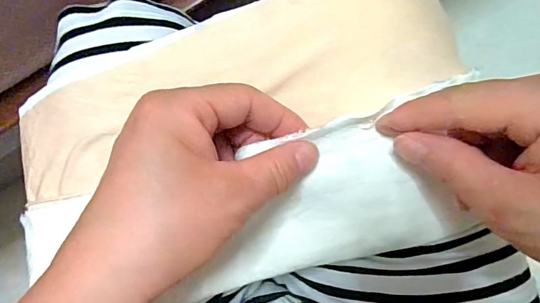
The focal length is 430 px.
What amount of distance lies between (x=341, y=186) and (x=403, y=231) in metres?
0.043

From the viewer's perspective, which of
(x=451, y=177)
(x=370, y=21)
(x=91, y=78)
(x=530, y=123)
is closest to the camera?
(x=530, y=123)

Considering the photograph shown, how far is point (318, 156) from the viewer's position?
0.735 feet

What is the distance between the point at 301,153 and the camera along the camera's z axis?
0.693 feet

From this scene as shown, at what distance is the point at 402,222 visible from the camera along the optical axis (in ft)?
0.771

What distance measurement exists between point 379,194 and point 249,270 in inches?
3.38

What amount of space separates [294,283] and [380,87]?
153mm

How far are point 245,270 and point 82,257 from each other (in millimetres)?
109

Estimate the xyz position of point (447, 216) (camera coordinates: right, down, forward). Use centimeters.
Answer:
(9.3, 3.4, 23.0)

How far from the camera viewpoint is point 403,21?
22.5cm

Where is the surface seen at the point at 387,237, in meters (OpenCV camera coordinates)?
(0.064, 0.047, 0.237)

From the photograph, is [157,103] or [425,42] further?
[425,42]

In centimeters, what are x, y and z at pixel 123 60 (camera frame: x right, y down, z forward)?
(-8.5, -5.3, 24.1)

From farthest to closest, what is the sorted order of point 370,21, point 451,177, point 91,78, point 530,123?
point 91,78
point 370,21
point 451,177
point 530,123

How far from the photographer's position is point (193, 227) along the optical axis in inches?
6.57

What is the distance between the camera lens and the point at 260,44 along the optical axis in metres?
0.230

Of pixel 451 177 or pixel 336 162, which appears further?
pixel 336 162

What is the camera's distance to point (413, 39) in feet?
0.743

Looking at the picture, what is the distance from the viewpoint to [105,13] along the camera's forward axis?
0.849 feet

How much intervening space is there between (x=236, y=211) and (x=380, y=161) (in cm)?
8.9

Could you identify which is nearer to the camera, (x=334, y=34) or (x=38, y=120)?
(x=334, y=34)

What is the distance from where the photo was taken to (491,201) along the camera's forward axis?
18.1 cm

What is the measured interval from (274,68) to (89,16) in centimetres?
12.4
